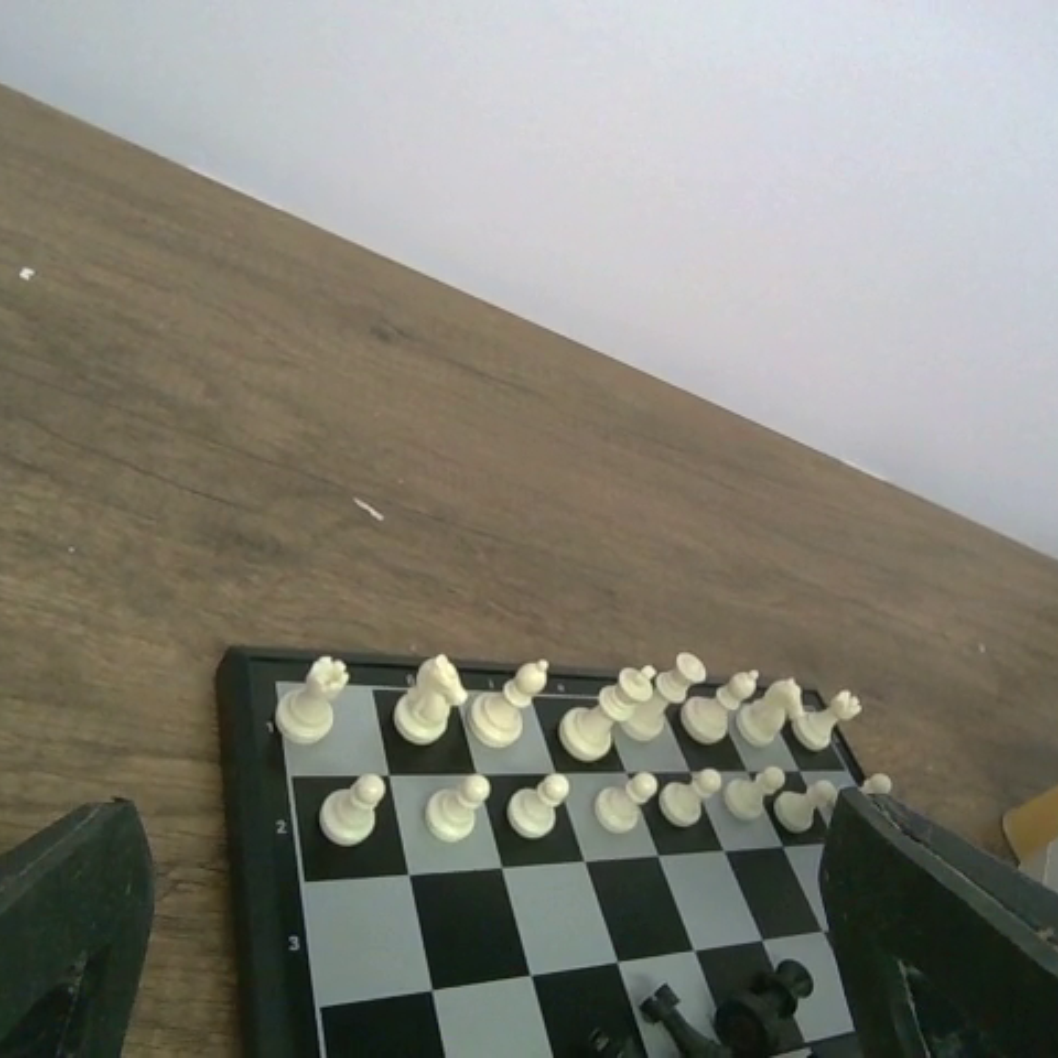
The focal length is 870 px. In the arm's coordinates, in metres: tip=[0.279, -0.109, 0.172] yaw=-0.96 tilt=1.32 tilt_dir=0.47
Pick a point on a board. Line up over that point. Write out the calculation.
Board: pixel (501, 942)
Going straight down, the gripper lands: below the image
Error right in the image ~ 0.079 m
Error up in the image ~ 0.061 m
Image right, in the arm's axes = (cos(yaw), sin(yaw)) = (cos(-0.96), sin(-0.96)) = (0.574, -0.819)
Image up, in the arm's axes = (-sin(yaw), cos(yaw)) = (0.819, 0.574)
Move = error right * image right + error up * image up = 0.079 * (0.574, -0.819) + 0.061 * (0.819, 0.574) = (0.095, -0.030) m
Target = tip + move = (0.279, -0.109) + (0.095, -0.030) = (0.374, -0.139) m
Length of the move = sqrt(0.095**2 + (-0.030)**2) = 0.100 m
Already lined up (within 0.02 m)? 0.100 >= 0.02, so no
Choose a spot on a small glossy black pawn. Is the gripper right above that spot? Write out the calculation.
Small glossy black pawn: pixel (657, 1008)
Going straight down, the gripper lands: below the image
Error right in the image ~ 0.125 m
Error up in the image ~ 0.047 m
Image right, in the arm's axes = (cos(yaw), sin(yaw)) = (cos(-0.96), sin(-0.96)) = (0.574, -0.819)
Image up, in the arm's axes = (-sin(yaw), cos(yaw)) = (0.819, 0.574)
Move = error right * image right + error up * image up = 0.125 * (0.574, -0.819) + 0.047 * (0.819, 0.574) = (0.110, -0.075) m
Target = tip + move = (0.279, -0.109) + (0.110, -0.075) = (0.389, -0.184) m
Length of the move = sqrt(0.110**2 + (-0.075)**2) = 0.133 m
Lined up (within 0.02 m)? 0.133 >= 0.02, so no
